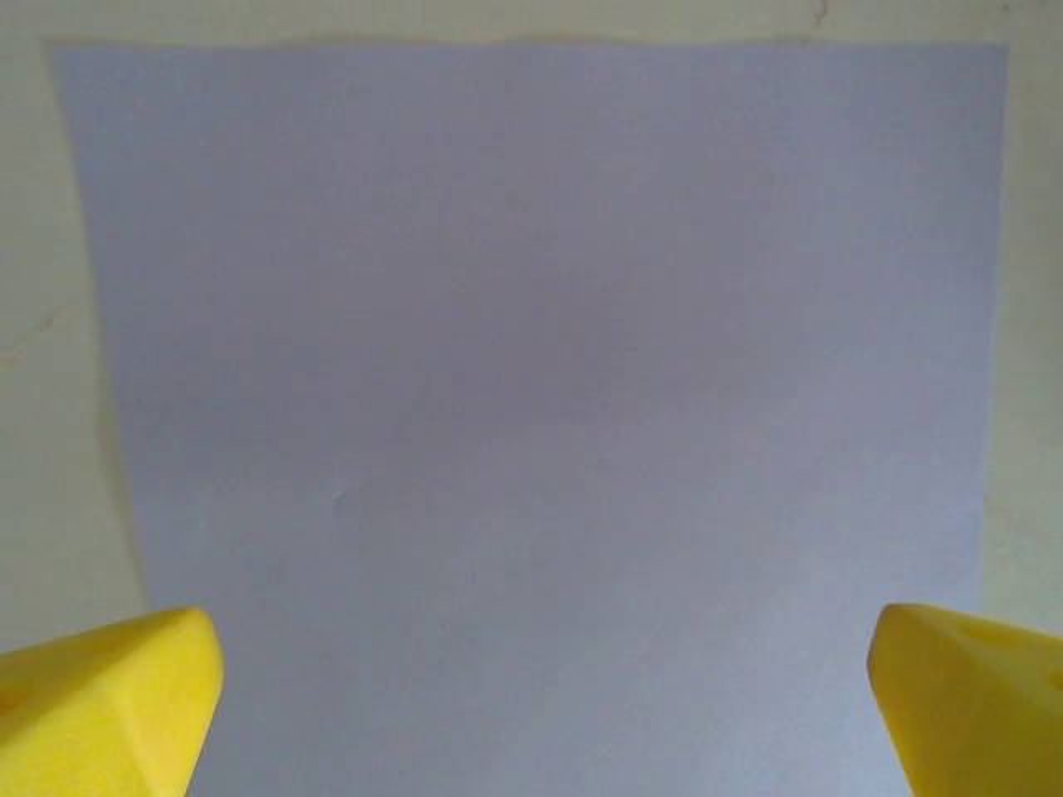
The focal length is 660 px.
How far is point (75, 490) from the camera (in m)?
0.129
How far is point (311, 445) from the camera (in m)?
0.135
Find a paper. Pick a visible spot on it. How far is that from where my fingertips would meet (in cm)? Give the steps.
Where the fingertips would meet: at (543, 640), depth ≈ 9.4 cm
Paper: at (552, 374), depth ≈ 14.1 cm
Ahead = object depth − fingertip depth = 14.1 − 9.4 = 4.7 cm
Right of the fingertips ≈ 0.3 cm
Down from the fingertips ≈ -4.0 cm
Distance = √(ahead² + right² + down²) = √(4.7² + 0.3² + (-4.0)²) = 6.2 cm
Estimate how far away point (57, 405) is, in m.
0.126
